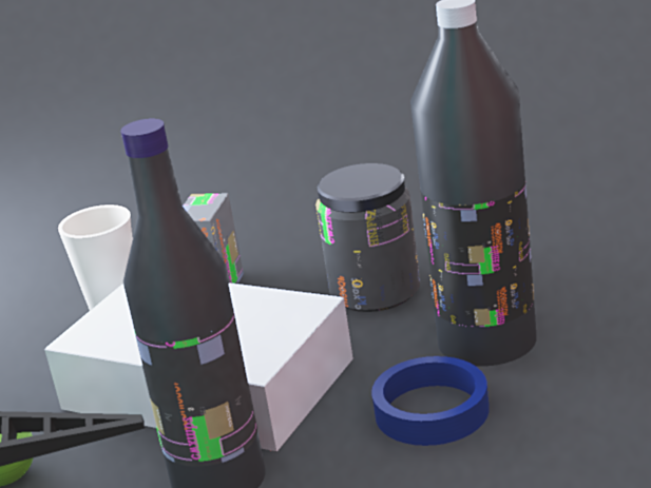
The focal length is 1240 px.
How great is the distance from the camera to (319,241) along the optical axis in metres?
1.34

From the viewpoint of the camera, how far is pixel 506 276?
3.429ft

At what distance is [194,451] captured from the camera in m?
0.93

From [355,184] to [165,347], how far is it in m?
0.33

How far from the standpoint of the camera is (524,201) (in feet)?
3.41

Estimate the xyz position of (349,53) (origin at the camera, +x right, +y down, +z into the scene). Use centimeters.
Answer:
(3.7, -29.4, 191.6)

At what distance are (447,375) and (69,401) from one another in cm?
33.5

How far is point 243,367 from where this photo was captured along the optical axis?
0.94m

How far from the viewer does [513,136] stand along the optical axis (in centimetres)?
100.2

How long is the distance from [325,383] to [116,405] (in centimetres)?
18.2

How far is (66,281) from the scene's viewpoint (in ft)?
4.40

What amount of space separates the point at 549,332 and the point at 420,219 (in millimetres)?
281

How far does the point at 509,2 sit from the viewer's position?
2.04 meters

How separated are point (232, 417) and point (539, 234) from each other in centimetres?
48.2

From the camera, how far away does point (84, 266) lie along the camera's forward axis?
1215 mm

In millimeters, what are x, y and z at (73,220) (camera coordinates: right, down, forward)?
(-254, -23, 1246)

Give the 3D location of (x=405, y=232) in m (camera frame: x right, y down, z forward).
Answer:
(0.075, -0.011, 1.168)
